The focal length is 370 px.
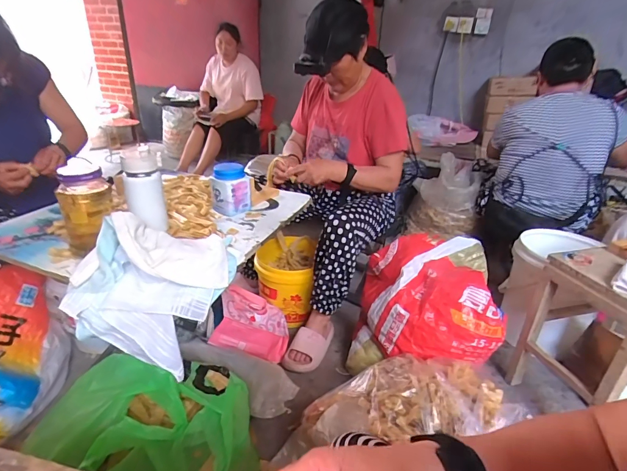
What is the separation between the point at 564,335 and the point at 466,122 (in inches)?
57.56

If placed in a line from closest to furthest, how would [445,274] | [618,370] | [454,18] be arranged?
[618,370] → [445,274] → [454,18]

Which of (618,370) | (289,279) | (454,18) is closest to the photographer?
(618,370)

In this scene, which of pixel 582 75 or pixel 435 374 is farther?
pixel 582 75

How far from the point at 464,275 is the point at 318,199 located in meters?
0.562

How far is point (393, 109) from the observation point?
119.0 cm

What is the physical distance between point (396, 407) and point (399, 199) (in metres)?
1.059

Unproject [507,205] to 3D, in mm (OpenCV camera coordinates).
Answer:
(732, -112, 1399)

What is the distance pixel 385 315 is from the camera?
1066mm

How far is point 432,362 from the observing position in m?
0.935

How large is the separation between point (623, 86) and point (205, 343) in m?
2.078

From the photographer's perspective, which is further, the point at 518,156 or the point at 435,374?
the point at 518,156

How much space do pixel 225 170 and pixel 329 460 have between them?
2.596 feet

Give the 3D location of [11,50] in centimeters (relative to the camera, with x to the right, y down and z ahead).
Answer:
(-83.7, -51.2, 102.7)

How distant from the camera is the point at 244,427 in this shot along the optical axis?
84.9 centimetres

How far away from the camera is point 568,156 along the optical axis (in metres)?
1.214

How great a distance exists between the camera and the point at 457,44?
1.844 m

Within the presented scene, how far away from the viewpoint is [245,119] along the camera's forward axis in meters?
2.598

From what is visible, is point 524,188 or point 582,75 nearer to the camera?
point 582,75

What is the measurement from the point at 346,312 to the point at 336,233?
0.516 metres

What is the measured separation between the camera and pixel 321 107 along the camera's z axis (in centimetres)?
128.5

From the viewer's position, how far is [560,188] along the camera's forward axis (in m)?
1.266

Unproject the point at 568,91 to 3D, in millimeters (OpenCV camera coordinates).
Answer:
(793, -449, 1153)
